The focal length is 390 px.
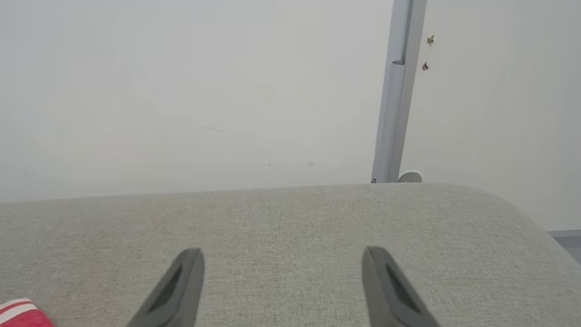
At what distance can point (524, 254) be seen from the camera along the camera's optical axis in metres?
0.355

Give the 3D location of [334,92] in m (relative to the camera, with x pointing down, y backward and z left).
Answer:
(-0.101, -0.579, -0.064)

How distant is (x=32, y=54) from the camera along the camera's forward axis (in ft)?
1.607

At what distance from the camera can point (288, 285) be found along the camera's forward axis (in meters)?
0.302

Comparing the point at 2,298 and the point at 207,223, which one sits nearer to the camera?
the point at 2,298

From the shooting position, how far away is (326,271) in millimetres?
318

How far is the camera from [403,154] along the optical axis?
70.0 centimetres

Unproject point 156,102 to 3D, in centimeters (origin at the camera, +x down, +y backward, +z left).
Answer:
(-8.4, -54.3, 18.6)

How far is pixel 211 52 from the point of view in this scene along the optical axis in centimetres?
52.7

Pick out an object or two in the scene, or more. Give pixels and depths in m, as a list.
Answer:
- thin vertical rail [401,50]: 0.609 m

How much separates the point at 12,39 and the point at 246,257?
41.4cm

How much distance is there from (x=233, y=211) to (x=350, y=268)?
0.136 meters

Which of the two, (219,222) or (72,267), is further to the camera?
(219,222)

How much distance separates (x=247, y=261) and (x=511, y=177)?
0.625 m

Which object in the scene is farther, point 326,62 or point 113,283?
point 326,62

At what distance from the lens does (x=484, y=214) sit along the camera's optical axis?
0.415 m

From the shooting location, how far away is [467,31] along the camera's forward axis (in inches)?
24.14

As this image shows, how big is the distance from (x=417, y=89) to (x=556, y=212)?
43.2 cm
